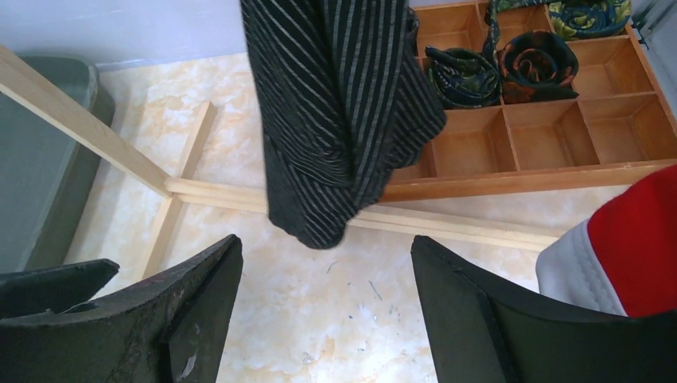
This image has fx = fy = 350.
lens-to-point at [629, 83] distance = 16.3 in.
the point at [369, 317] camera range = 14.5 in.
the point at [631, 124] camera depth = 16.2 in.
camera depth of the point at [287, 349] = 14.4 in.
